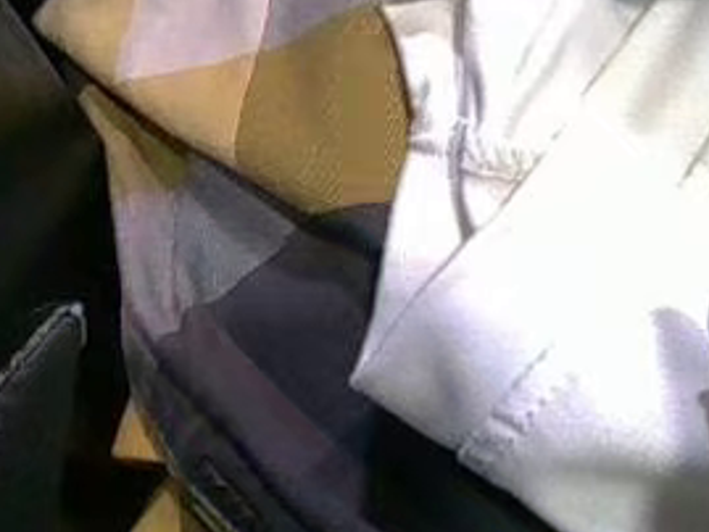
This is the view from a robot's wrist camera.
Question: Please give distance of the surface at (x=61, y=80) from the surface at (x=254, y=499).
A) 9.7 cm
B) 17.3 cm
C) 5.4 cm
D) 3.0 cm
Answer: A)

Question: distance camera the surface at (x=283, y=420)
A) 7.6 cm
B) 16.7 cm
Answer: B)

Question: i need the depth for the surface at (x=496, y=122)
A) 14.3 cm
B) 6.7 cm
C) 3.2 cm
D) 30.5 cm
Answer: A)

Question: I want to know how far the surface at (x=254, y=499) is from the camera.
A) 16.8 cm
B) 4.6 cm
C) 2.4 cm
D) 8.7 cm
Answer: A)

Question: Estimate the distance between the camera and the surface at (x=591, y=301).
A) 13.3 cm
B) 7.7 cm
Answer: A)

